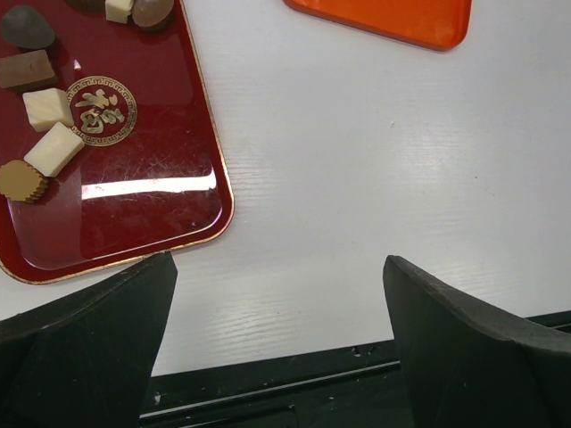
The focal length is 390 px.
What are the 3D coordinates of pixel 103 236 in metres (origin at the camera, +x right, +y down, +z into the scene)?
(-0.139, 0.017, 0.296)

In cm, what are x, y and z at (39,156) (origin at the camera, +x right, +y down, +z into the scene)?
(-17.4, -4.1, 27.6)

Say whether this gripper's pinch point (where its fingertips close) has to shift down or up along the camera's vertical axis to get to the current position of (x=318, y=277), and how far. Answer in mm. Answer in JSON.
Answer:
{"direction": "down", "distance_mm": 36}

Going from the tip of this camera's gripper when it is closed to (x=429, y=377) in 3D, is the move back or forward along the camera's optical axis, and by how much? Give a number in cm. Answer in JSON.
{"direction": "back", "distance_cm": 5.0}

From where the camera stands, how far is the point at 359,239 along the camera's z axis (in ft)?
1.117

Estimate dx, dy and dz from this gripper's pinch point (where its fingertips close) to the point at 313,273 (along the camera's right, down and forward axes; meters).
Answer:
(0.026, 0.033, 0.181)

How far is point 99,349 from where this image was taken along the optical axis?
3.62 inches

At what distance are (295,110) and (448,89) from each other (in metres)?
0.154

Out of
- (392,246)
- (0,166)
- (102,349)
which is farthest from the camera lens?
(392,246)

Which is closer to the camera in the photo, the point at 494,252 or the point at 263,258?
the point at 263,258

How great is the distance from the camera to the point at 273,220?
0.326 meters

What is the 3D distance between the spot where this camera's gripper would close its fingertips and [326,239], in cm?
18.9

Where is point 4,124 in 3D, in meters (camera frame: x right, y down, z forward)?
(-0.206, -0.066, 0.285)

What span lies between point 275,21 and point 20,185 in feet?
0.782

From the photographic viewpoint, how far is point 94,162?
11.73 inches

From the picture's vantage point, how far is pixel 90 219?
29.5 cm

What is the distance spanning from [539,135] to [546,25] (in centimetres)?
11.8

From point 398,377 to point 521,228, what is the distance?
19.1 cm

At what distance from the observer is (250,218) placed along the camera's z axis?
1.057 feet

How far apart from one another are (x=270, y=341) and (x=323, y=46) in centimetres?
26.1

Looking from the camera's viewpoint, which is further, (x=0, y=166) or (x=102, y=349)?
(x=0, y=166)

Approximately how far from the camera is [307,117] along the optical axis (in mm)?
338

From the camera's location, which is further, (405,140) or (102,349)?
(405,140)

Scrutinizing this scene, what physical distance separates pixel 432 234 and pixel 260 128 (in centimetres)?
18.4

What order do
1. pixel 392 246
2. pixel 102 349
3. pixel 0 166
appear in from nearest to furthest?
pixel 102 349, pixel 0 166, pixel 392 246

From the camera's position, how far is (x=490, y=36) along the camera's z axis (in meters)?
0.383

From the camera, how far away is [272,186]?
0.328 metres
